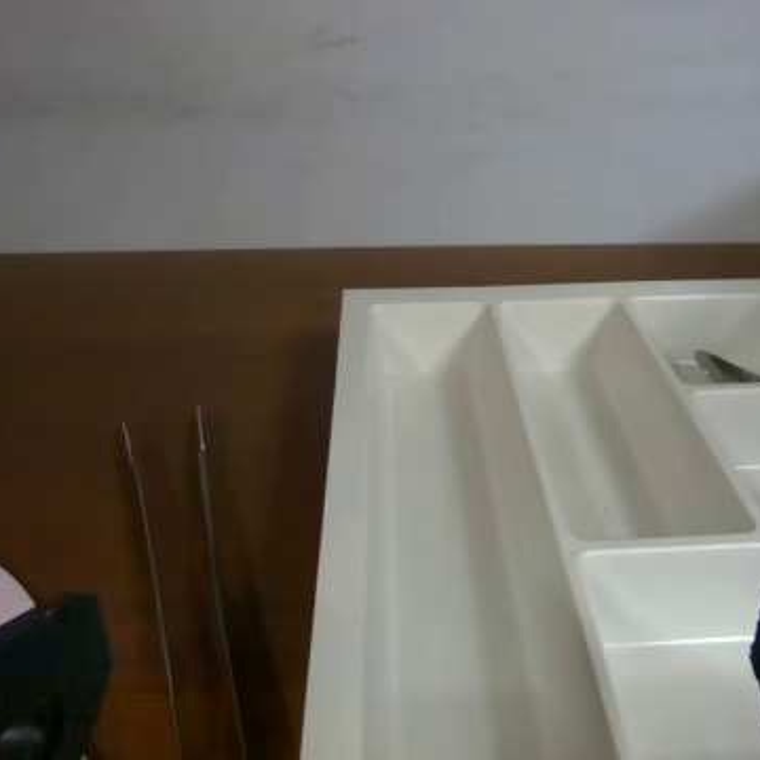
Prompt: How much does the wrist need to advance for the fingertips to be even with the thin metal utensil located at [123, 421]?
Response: 27.6cm

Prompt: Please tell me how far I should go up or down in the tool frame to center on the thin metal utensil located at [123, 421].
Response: down by 12.4cm

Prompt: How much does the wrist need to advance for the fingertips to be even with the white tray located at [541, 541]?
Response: 15.6cm

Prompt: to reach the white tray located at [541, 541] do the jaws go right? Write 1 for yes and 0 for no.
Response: 1

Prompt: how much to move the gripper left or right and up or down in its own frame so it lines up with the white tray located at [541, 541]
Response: right by 4.4cm, down by 11.3cm

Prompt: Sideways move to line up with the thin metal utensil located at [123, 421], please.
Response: left by 18.3cm

